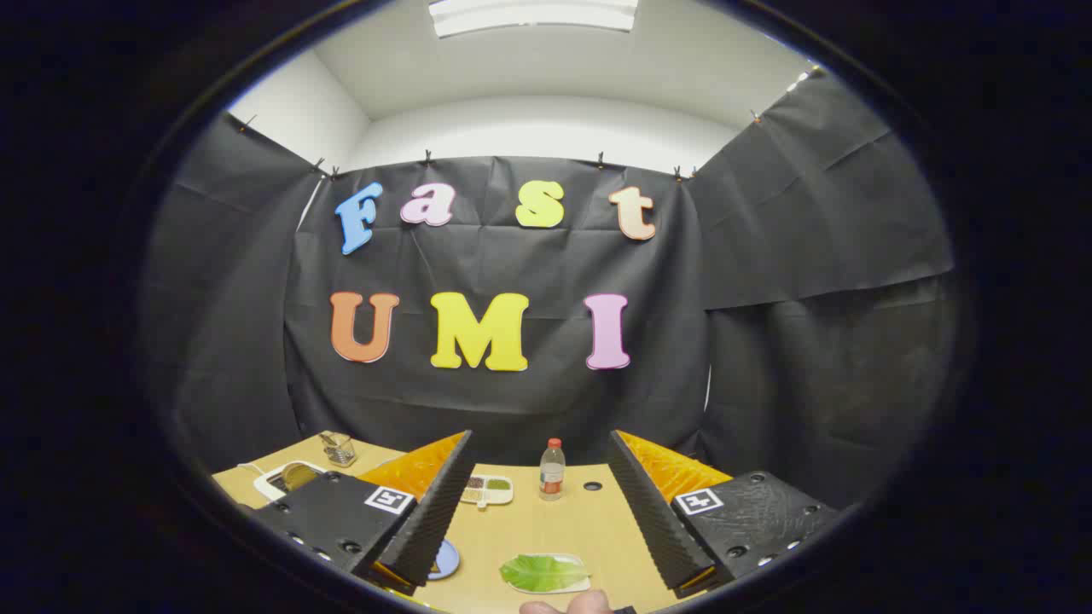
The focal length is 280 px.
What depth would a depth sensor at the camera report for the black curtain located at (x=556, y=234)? 100 cm
